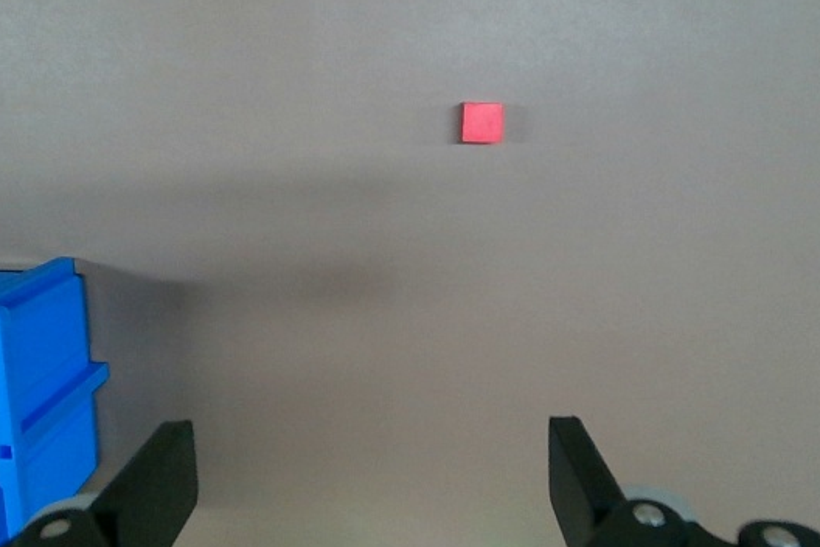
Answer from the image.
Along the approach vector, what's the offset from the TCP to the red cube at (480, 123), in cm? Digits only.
40.0
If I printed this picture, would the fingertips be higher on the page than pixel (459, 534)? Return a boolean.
True
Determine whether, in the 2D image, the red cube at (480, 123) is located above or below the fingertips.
Above
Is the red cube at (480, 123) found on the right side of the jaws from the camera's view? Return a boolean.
True
